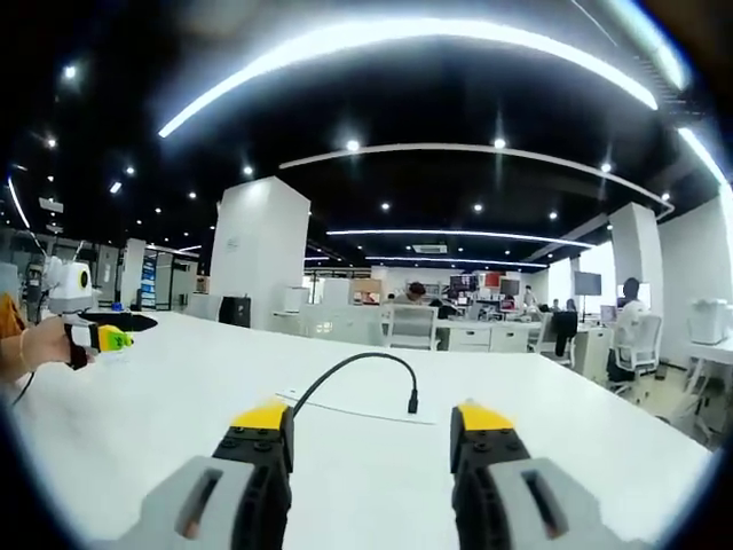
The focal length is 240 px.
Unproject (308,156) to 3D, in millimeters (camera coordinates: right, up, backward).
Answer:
(-865, 1873, -2954)

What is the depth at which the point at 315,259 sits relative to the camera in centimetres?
541.5

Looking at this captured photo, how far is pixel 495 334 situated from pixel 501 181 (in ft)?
8.23

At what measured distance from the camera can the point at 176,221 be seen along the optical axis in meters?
4.59

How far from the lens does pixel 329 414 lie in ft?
1.21

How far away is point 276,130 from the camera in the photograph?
2336 mm

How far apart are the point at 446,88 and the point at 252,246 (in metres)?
2.84

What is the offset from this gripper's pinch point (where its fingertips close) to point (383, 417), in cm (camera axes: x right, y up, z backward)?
(1.0, -15.8, -23.7)

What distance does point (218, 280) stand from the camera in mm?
2890

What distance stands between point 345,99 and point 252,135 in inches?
52.16

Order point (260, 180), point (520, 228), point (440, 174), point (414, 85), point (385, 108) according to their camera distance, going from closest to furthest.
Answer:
point (414, 85) < point (385, 108) < point (260, 180) < point (440, 174) < point (520, 228)

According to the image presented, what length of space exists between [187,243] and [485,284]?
25.407 ft

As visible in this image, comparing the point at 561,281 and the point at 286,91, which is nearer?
the point at 286,91

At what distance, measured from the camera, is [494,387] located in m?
0.50

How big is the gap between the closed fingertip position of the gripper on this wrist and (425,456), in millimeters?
209

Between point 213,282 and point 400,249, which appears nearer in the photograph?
point 213,282

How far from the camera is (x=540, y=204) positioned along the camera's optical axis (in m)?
3.43

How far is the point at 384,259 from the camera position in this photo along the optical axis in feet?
17.59

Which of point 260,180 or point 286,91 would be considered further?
point 260,180

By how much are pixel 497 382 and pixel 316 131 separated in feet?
10.02

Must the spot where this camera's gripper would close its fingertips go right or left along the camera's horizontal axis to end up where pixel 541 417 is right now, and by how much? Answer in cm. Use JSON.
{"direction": "right", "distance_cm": 29.5}

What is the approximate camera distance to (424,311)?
7.126 feet

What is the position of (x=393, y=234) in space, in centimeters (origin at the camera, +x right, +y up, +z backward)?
(50.5, 121.8, -520.6)

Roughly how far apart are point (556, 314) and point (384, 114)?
268.3cm

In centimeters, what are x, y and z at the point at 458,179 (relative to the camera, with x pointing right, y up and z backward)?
(137.5, 172.4, -332.1)

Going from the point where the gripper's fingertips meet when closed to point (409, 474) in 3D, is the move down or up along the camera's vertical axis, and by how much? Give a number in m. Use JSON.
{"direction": "down", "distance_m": 0.155}

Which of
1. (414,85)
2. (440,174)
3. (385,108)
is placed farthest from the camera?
(440,174)
